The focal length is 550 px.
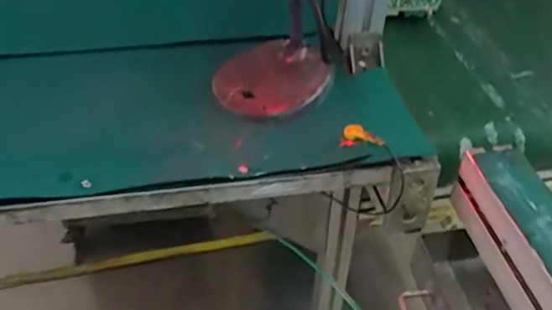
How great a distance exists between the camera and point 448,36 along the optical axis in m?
0.64

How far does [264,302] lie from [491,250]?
103.1 cm

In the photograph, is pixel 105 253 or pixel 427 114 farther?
pixel 105 253

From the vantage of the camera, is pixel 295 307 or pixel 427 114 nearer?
pixel 427 114

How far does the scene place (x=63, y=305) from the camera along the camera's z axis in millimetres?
1309

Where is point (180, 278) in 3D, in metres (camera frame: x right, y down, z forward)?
(-0.235, 0.305, 1.357)

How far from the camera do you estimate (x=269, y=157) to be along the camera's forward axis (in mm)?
483

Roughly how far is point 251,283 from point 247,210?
2.431 feet

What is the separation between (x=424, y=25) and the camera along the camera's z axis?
2.148ft

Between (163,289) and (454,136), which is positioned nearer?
(454,136)

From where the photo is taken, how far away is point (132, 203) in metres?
0.44

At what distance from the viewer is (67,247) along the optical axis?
127.3 centimetres

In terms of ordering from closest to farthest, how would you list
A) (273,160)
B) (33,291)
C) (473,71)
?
(273,160) < (473,71) < (33,291)

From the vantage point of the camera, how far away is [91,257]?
1298mm

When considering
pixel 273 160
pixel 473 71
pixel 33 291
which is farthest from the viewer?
pixel 33 291

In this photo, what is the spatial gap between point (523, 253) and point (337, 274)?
0.46 m

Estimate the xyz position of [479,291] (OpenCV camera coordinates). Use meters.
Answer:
(0.188, 0.127, 0.509)

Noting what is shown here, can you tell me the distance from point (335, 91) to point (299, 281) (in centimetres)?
92.4

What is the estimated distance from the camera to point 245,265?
136.8 centimetres

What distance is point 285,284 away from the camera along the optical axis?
1389mm

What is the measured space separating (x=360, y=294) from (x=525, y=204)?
3.166 ft

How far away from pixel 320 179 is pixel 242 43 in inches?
7.87

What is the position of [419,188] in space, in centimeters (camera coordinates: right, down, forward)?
(12.7, 3.0, 48.8)
